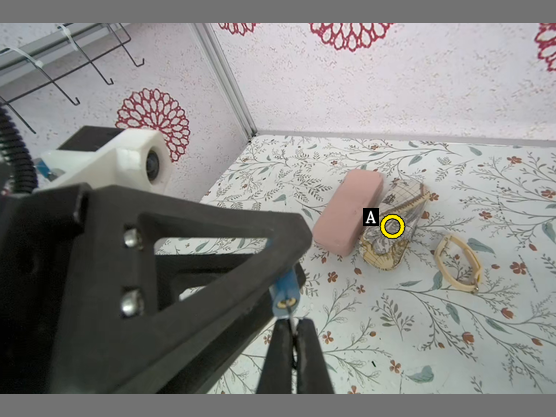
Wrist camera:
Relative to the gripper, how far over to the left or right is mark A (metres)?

That's 0.145m right.

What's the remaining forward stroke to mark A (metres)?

0.240m.

